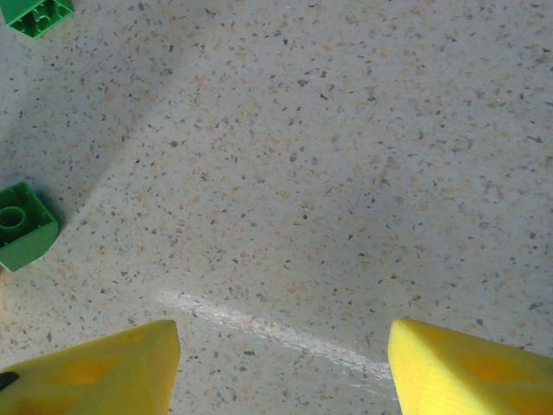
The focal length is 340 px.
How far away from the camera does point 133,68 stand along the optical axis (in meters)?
0.176

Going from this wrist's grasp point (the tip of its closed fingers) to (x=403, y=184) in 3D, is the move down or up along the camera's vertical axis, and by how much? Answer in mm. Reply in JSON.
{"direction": "up", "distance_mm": 46}

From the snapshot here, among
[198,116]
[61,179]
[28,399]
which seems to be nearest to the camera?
[28,399]

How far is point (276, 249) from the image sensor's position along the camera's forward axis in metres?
0.159

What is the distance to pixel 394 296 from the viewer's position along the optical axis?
0.479 ft

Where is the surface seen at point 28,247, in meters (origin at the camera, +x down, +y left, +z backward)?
(0.020, 0.134, -0.179)

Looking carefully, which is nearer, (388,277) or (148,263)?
(388,277)

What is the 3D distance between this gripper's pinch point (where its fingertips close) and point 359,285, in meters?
0.067

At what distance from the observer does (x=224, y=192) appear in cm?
16.5

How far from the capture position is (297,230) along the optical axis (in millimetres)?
156

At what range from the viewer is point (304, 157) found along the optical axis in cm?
15.5

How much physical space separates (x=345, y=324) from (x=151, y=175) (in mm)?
121

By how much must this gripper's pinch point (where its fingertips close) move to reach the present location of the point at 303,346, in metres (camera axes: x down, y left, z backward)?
(0.028, -0.011, -0.064)

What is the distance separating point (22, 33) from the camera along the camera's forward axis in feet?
0.640

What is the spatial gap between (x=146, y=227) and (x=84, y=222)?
0.133ft

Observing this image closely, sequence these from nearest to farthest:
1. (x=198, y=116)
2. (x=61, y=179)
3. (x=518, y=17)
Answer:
(x=518, y=17), (x=198, y=116), (x=61, y=179)

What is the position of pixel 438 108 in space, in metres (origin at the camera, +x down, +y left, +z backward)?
(-0.043, -0.067, -0.139)

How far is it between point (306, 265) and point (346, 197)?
0.036m

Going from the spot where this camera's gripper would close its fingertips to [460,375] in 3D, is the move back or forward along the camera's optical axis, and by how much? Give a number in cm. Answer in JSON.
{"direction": "back", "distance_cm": 3.2}

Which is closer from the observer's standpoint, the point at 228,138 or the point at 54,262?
the point at 228,138

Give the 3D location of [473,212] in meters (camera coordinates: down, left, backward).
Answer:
(0.001, -0.080, -0.137)

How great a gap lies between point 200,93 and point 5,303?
0.176m

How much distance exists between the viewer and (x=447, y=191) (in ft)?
0.458

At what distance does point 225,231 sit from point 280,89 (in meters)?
0.072

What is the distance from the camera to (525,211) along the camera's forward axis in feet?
0.434

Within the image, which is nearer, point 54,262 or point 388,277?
point 388,277

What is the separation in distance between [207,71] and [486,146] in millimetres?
130
